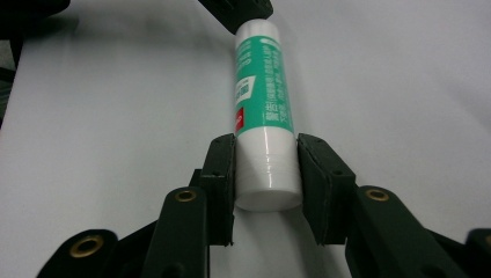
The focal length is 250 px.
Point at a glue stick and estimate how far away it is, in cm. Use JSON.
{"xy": [268, 183], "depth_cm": 7.5}
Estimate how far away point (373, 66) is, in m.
0.145
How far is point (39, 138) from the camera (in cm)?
13.5
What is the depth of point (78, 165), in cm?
12.4
